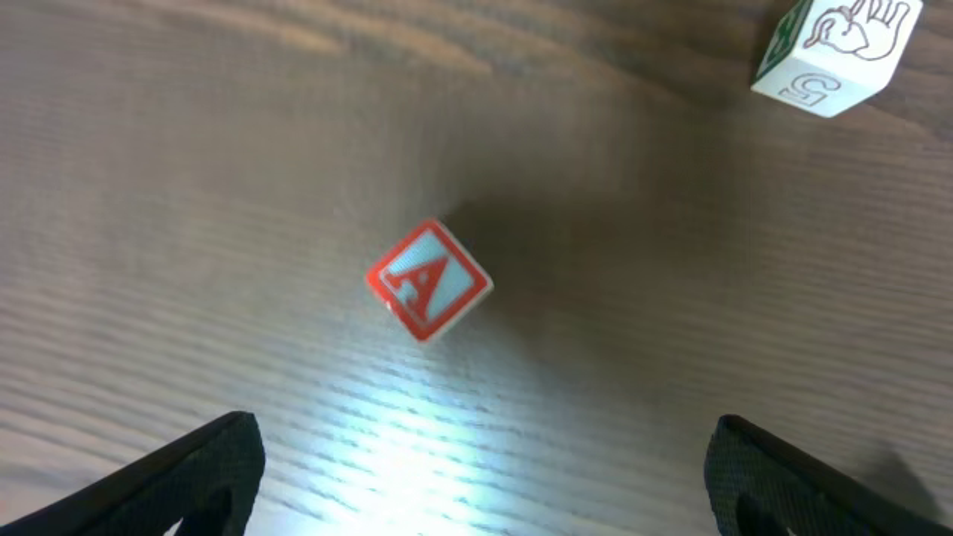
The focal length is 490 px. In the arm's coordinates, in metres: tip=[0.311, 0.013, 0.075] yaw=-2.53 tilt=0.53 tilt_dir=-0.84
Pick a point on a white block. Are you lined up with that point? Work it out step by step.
White block: at (839, 42)
Where the gripper would land: (492, 377)
Offset right in the picture: about 0.107 m
Offset up in the picture: about 0.107 m
Picture right, in the arm's axes = (cos(yaw), sin(yaw)) = (cos(-2.53), sin(-2.53)) = (-0.819, -0.574)
Picture up, in the arm's axes = (-sin(yaw), cos(yaw)) = (0.574, -0.819)
Move = offset right * picture right + offset up * picture up = 0.107 * (-0.819, -0.574) + 0.107 * (0.574, -0.819) = (-0.026, -0.149) m
Goal = tip + move = (0.311, 0.013) + (-0.026, -0.149) = (0.285, -0.136) m
Distance to move = sqrt((-0.026)^2 + (-0.149)^2) = 0.151 m
Lined up (within 0.02 m)? 0.151 >= 0.02, so no
